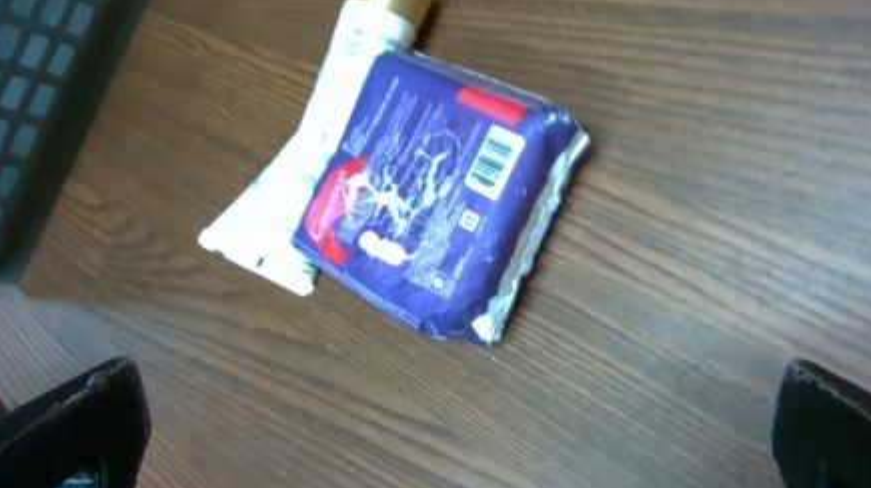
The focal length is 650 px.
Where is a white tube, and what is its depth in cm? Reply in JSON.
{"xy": [247, 237], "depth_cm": 40.5}
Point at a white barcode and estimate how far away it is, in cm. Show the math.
Position in the image: (505, 143)
Edges: (479, 193), (510, 130)
Size in the image = sqrt((510 - 479)^2 + (193 - 130)^2) = 70 px
Real size: about 3.4 cm
Distance from the camera = focal length * real size / size in the image = 650 * 3.4 / 70 = 31.6 cm
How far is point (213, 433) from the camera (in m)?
0.44
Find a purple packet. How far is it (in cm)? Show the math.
Position in the image: (433, 207)
Edges: (385, 311), (492, 78)
Size in the image = sqrt((492 - 385)^2 + (311 - 78)^2) = 256 px
Real size: about 13.2 cm
Distance from the camera = focal length * real size / size in the image = 650 * 13.2 / 256 = 33.5 cm
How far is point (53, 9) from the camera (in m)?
0.50
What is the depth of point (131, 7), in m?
0.57
